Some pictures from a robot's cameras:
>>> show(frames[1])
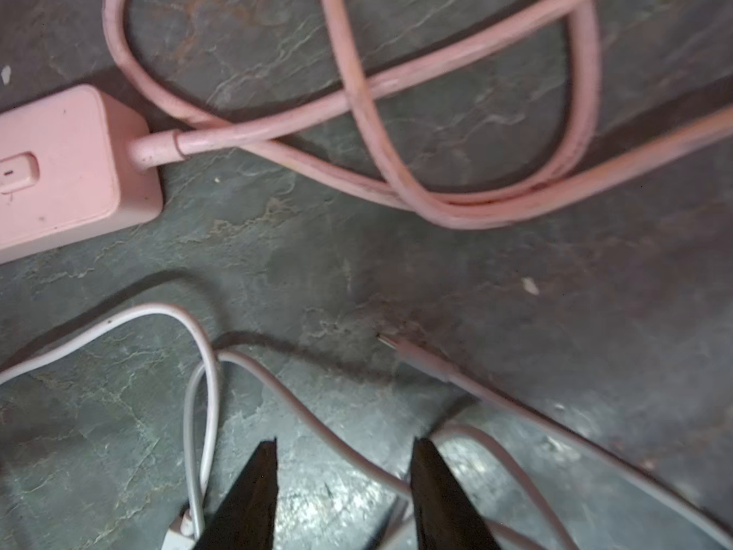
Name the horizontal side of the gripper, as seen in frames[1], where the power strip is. left
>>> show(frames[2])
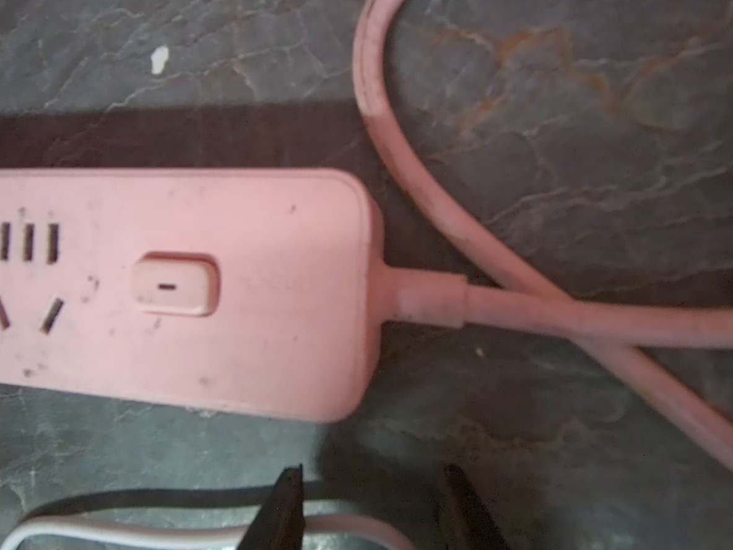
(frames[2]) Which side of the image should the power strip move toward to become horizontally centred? right
